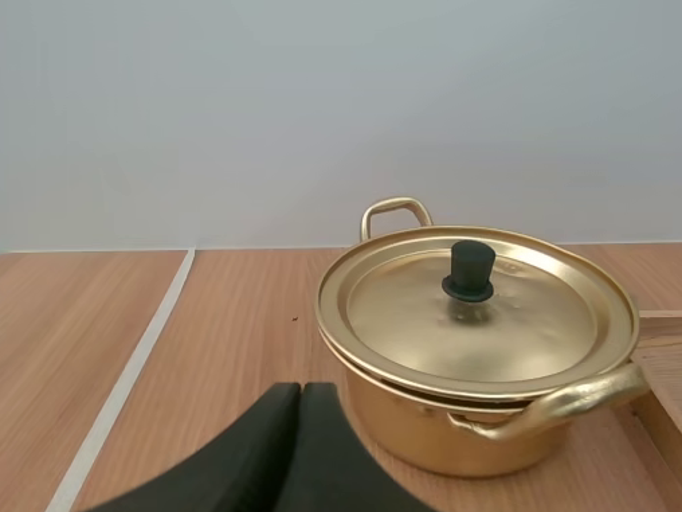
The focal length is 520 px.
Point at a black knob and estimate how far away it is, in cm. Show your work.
Location: (466, 268)
Endpoints: (466, 303), (471, 241)
Apparent size = sqrt((471 - 466)**2 + (303 - 241)**2) = 62 px
True size ~ 3.3 cm
Distance = focal length * true size / apparent size = 520 * 3.3 / 62 = 27.7 cm
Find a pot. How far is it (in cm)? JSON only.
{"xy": [458, 428], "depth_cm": 23.0}
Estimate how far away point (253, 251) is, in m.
0.49
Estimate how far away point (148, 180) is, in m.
0.46
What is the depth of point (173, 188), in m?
0.46
